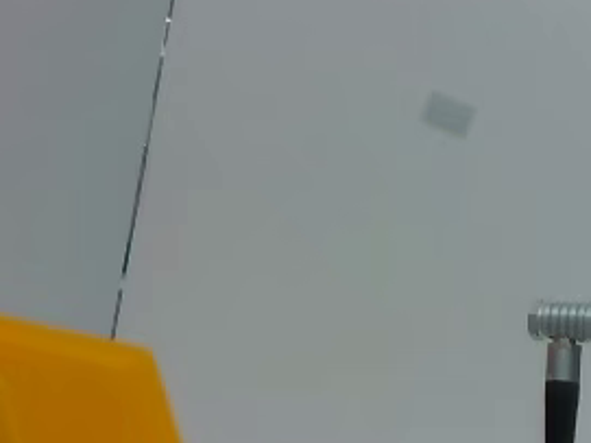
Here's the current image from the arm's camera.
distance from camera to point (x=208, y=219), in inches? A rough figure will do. Approximately 35 in
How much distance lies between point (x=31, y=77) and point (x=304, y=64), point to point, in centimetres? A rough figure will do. Approximately 19 cm
